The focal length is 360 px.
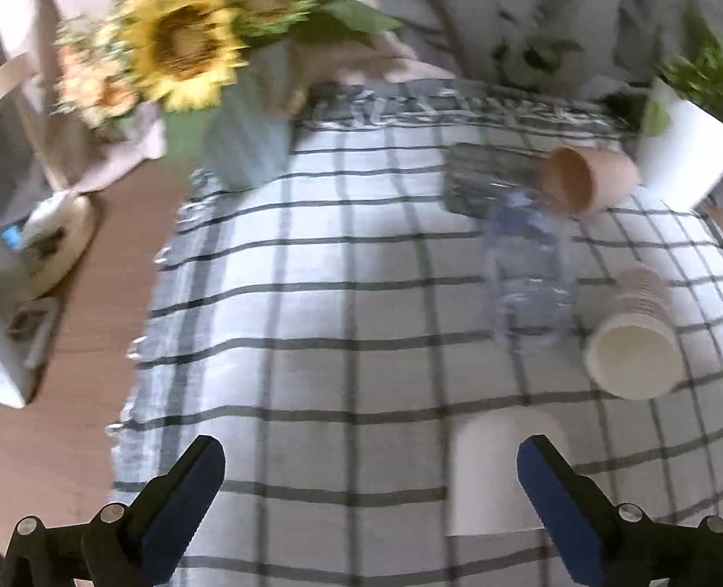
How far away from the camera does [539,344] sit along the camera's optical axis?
0.761 ft

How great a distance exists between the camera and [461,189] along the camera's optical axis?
0.30 metres

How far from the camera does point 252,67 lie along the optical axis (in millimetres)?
259

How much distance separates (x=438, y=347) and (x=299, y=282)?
12.5cm

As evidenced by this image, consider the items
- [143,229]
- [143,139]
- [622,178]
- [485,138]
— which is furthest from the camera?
[143,139]

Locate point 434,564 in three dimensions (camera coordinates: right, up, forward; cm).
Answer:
(4.3, -15.8, 16.3)

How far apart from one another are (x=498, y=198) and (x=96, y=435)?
391 mm

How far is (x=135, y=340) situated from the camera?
0.927 feet

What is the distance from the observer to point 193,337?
0.27 m

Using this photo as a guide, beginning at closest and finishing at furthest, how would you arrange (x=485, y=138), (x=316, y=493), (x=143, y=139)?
(x=316, y=493)
(x=485, y=138)
(x=143, y=139)

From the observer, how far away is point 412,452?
0.681 feet

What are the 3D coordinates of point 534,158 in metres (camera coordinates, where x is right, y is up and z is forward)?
(0.163, 0.134, 0.298)

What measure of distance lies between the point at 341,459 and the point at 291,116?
0.33m

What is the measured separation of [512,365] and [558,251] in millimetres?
86

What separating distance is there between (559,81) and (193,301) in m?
0.54

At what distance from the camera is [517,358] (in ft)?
0.78

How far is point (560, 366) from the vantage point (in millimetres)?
231

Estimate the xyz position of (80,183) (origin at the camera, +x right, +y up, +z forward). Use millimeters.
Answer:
(-490, 211, 464)

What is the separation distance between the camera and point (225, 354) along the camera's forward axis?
0.853 feet

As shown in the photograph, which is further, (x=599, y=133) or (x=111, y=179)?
(x=111, y=179)

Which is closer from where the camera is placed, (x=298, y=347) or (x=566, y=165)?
(x=298, y=347)

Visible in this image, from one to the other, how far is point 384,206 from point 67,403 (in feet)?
1.23
